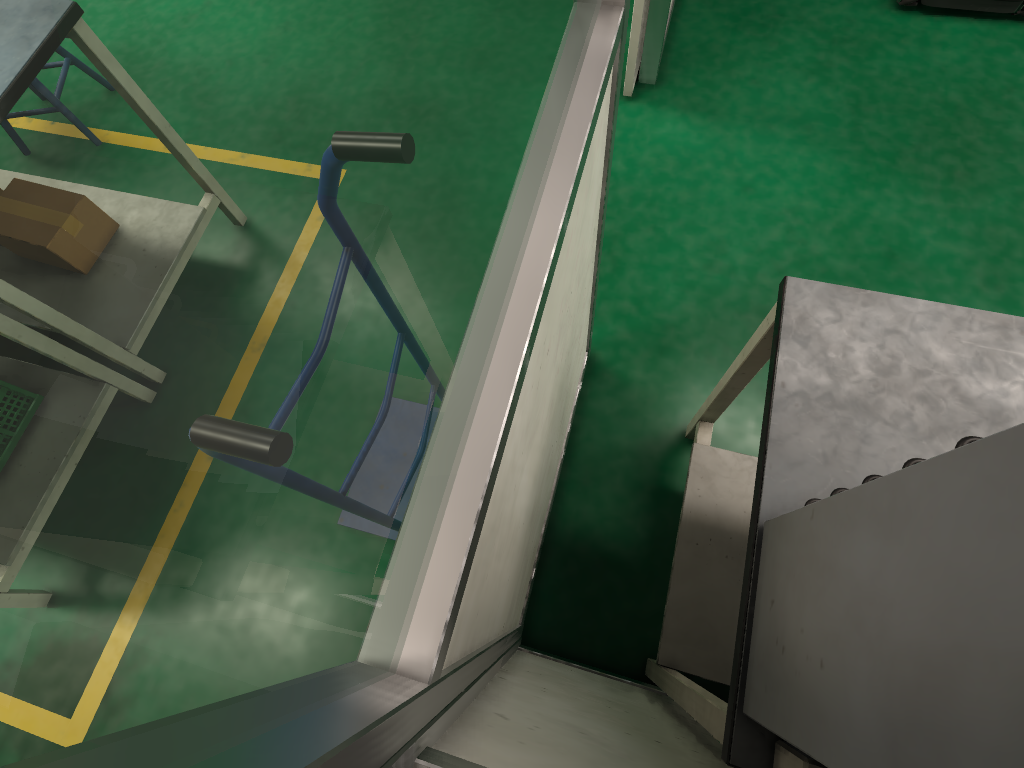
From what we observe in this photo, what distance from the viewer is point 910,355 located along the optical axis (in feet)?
2.71

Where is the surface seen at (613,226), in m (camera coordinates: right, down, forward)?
(0.349, -0.542, 1.902)

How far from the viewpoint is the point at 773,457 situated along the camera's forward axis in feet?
2.59

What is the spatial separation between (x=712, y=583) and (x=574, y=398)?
0.60 meters

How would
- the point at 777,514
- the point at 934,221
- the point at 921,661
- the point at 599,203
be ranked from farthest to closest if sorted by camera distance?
1. the point at 934,221
2. the point at 599,203
3. the point at 777,514
4. the point at 921,661

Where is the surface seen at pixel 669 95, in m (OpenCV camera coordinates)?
(0.596, -1.092, 2.093)

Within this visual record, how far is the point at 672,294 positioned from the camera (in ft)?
5.87

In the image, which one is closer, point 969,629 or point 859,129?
point 969,629

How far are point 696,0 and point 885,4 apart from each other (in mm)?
720

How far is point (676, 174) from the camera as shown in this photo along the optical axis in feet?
6.43

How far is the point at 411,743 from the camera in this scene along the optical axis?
1.289 ft

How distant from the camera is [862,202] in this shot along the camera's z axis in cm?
185.3

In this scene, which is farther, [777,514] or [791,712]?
[777,514]

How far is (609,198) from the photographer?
6.385ft

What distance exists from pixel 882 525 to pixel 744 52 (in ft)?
7.43

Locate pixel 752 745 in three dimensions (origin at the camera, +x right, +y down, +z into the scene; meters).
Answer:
(0.290, 0.436, 0.667)

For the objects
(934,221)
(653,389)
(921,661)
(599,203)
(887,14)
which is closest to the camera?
(921,661)

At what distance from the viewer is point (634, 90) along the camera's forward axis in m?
2.12

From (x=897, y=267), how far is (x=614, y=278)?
888mm

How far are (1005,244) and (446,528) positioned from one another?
2.14 m

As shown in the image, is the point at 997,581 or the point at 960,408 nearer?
the point at 997,581

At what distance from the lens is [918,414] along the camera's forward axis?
793 mm

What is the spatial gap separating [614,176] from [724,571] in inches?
54.01
